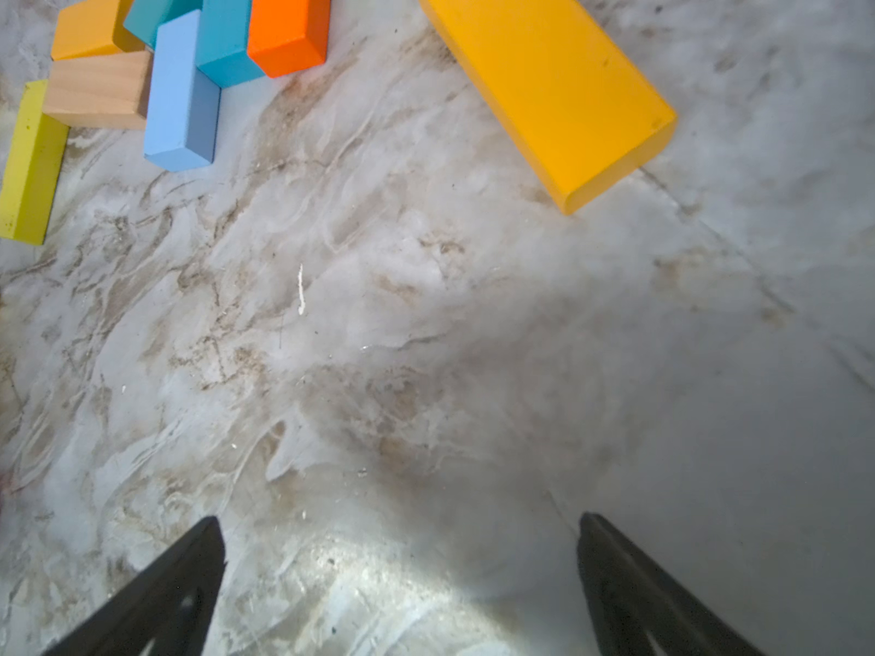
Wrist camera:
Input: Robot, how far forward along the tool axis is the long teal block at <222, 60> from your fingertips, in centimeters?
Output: Estimated 12.3 cm.
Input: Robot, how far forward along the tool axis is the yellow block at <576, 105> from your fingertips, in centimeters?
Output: Estimated 4.8 cm.
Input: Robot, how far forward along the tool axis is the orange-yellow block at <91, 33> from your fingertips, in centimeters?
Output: Estimated 17.7 cm.
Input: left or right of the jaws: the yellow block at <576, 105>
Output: Right, judging by the image.
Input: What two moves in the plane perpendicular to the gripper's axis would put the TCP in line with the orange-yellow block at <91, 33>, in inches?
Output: The gripper should go 6.6 in to the left and 5.1 in up.
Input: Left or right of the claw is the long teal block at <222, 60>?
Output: Going by the photo, left.
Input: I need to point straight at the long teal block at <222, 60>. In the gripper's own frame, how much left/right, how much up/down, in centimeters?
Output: In the gripper frame, pointing the fingers straight at the long teal block at <222, 60> calls for a shift of 7.8 cm to the left and 11.2 cm up.
